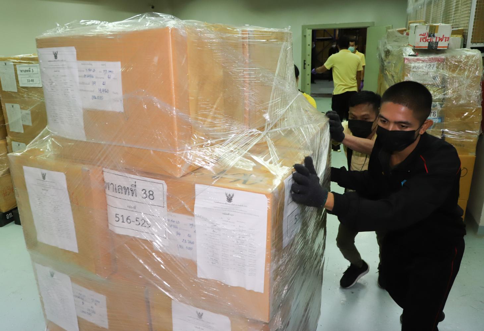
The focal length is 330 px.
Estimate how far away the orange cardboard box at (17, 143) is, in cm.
262.5
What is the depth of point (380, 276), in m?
2.07
